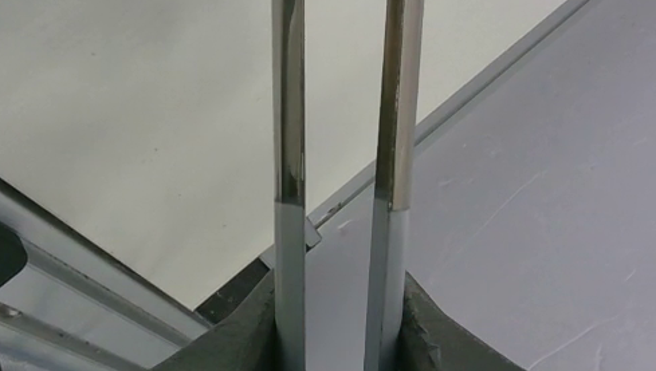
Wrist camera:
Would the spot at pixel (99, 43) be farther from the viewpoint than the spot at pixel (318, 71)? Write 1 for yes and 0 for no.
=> 0
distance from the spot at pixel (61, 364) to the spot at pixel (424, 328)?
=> 25.7 centimetres
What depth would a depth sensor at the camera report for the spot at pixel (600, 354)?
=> 34.7 centimetres
